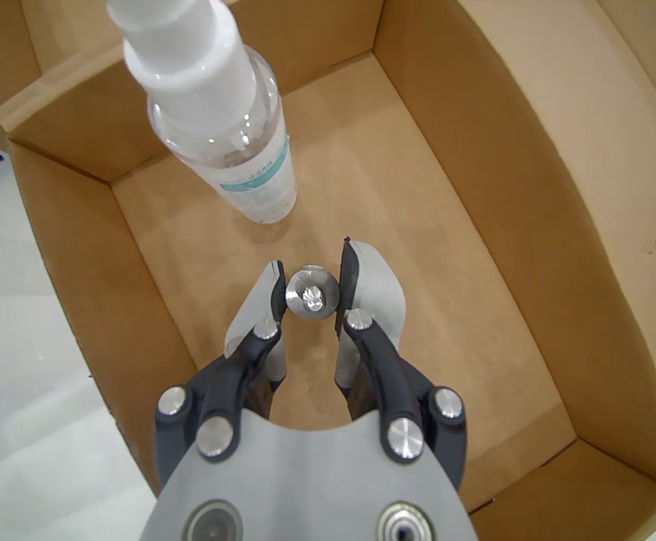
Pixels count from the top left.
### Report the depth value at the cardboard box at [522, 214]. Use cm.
13

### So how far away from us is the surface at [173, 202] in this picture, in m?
0.16

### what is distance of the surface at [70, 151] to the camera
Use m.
0.12

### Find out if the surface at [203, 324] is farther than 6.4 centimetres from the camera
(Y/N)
Y.

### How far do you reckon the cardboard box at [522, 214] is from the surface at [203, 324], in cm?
20

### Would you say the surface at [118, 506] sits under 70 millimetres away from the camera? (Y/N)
N.

